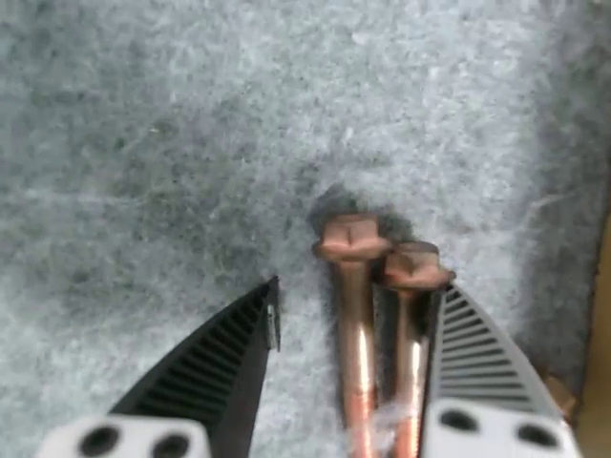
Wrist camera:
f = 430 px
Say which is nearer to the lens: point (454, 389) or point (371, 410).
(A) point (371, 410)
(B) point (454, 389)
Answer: (B)
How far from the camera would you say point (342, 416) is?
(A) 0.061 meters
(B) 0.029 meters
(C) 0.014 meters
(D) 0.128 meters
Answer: (D)
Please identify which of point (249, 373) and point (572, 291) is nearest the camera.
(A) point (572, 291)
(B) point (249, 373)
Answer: (B)
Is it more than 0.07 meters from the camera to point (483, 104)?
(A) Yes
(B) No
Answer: (A)
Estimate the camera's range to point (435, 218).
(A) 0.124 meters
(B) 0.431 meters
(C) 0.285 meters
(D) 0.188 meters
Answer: (A)
